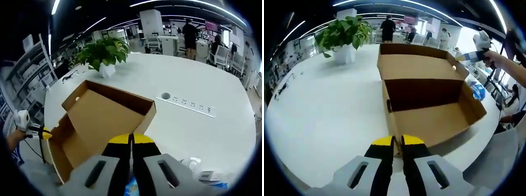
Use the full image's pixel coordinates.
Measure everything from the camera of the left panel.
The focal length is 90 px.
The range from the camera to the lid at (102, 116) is 20.6 cm.
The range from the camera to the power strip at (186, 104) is 29.8 cm.
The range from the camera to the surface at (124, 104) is 20.5 cm.
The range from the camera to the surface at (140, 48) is 411.2 cm.
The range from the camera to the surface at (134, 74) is 56.1 cm.
